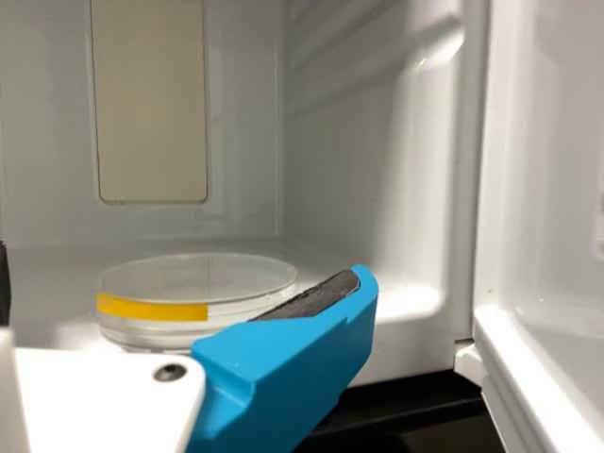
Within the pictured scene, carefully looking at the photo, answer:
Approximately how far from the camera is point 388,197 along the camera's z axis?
0.825ft

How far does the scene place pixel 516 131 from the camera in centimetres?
18.3

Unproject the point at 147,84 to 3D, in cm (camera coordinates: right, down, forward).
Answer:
(-13.7, -12.6, 38.2)

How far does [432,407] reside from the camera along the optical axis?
197 mm

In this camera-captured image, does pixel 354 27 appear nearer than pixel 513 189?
No

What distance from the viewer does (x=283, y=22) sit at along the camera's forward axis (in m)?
0.405

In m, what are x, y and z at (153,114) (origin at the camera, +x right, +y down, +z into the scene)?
(-0.133, -0.100, 0.385)

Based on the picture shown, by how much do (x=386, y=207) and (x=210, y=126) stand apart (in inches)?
8.51

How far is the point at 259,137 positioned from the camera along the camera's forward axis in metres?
0.412

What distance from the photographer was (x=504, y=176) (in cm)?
19.0

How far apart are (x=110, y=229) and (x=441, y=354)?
308 millimetres

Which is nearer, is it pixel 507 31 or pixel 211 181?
pixel 507 31

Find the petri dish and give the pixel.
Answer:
(189, 277)

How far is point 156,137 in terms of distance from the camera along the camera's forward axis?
387mm

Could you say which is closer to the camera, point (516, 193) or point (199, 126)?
point (516, 193)

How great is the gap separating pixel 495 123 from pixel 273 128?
10.09 inches

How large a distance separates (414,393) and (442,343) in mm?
27

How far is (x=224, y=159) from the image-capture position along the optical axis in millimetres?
407
